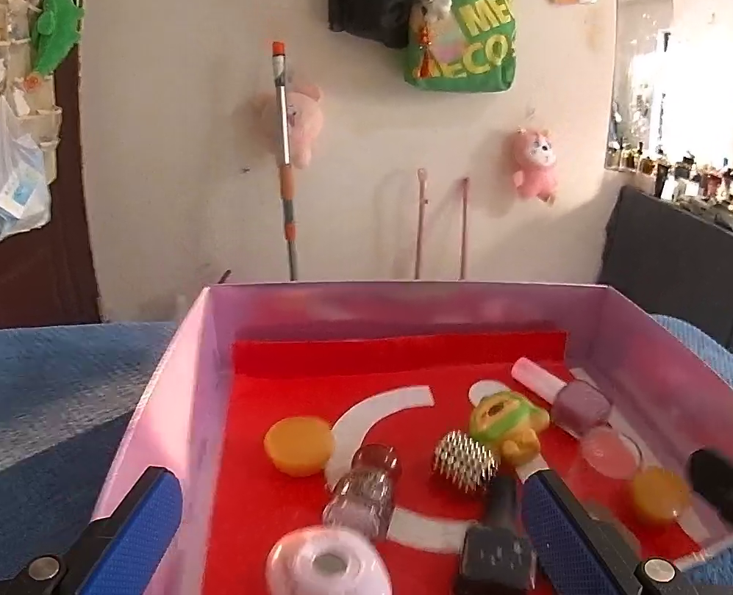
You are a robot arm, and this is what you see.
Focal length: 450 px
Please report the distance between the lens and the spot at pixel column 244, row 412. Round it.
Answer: 28 centimetres
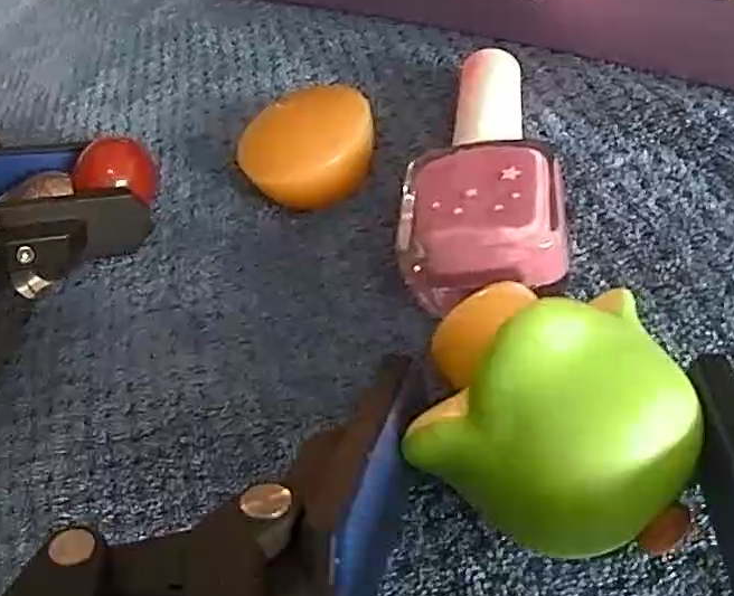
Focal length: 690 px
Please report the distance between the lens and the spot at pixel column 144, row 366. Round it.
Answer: 17 centimetres
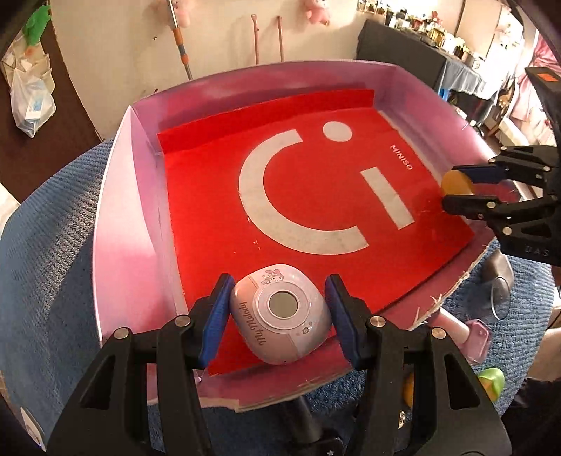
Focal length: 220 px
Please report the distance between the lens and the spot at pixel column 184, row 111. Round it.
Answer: 17 centimetres
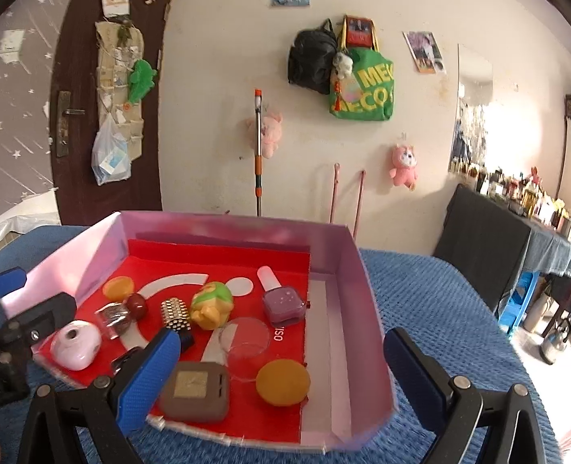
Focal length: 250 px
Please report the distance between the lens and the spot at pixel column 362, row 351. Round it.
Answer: 15 centimetres
